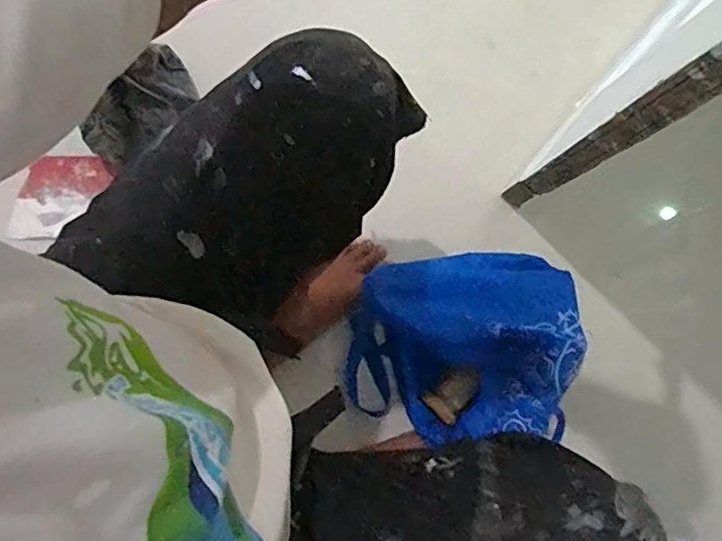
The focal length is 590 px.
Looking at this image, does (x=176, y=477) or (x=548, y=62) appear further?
(x=548, y=62)

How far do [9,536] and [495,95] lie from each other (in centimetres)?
92.6

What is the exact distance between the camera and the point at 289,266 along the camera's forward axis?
53.7 centimetres

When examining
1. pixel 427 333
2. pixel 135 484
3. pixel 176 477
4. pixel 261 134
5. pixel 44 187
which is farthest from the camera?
pixel 44 187

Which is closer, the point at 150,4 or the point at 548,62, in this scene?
the point at 150,4

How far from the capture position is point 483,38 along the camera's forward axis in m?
0.94

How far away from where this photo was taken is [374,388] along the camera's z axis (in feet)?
2.75

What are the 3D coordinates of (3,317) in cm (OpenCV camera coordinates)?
(-13.3, 1.7, 22.3)

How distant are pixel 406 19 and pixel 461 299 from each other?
48.2cm

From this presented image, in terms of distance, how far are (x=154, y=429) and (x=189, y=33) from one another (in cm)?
78.1

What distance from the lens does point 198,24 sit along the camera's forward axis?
2.942 ft

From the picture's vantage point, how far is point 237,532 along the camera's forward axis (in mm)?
343

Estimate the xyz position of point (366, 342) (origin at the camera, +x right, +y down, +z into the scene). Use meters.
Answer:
(0.008, 0.101, 0.844)

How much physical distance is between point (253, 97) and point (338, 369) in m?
0.49

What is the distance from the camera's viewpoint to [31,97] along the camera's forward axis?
0.20 metres

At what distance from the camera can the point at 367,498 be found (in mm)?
461

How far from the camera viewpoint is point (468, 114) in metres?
0.98

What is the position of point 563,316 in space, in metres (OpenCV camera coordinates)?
(0.280, 0.063, 0.806)

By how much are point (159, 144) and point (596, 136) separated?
1.378ft

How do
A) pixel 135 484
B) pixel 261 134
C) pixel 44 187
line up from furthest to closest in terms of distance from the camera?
pixel 44 187 > pixel 261 134 > pixel 135 484

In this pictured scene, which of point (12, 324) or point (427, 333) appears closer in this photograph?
point (12, 324)

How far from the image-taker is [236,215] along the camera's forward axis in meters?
0.47

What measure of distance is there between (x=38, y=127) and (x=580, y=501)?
0.38m
